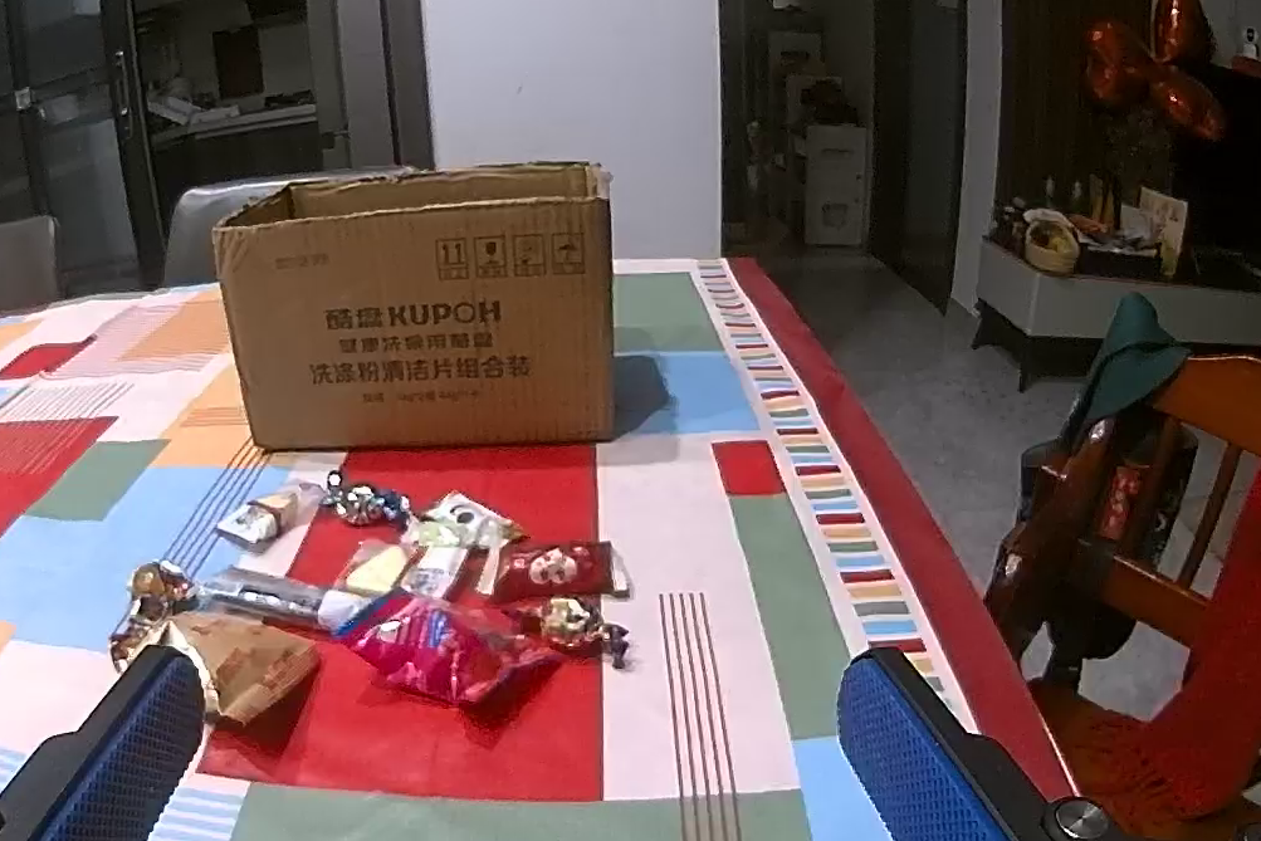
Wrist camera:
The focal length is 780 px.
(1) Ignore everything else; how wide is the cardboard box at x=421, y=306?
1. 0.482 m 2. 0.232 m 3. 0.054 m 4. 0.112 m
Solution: 2
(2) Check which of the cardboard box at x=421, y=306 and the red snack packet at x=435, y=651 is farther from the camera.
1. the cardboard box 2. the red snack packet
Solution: 1
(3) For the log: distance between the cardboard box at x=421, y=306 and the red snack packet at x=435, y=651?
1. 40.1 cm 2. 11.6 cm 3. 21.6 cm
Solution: 3
